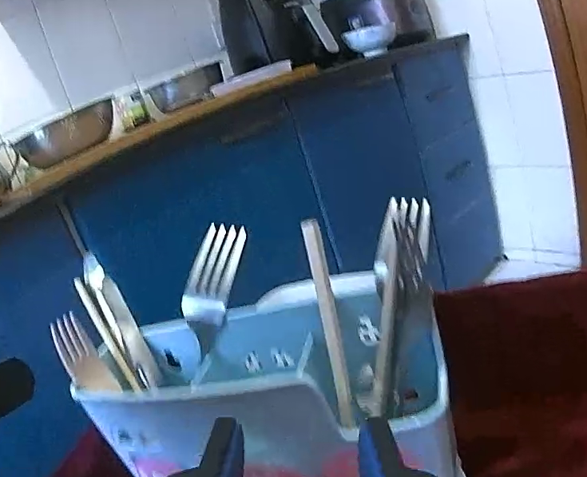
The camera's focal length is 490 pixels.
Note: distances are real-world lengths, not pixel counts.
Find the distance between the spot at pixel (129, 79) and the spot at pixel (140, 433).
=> 120 centimetres
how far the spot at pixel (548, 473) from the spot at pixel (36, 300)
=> 66 centimetres
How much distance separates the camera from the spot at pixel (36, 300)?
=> 63 centimetres
